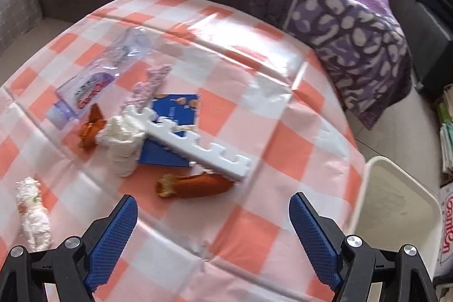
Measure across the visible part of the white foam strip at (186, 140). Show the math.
Actual size ≈ 2.7 cm
Endpoints: (179, 154), (191, 131)
Size in pixels = sqrt((191 - 179)^2 + (154 - 131)^2) = 26 px
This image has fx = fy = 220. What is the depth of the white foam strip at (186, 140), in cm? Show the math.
Distance from the camera = focal length * actual size / size in pixels = 220 * 2.7 / 26 = 22.8 cm
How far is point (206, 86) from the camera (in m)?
0.290
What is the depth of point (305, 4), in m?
0.362
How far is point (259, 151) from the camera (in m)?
0.244
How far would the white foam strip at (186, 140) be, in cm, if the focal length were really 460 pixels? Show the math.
Distance from the camera = focal length * actual size / size in pixels = 460 * 2.7 / 26 = 47.8 cm
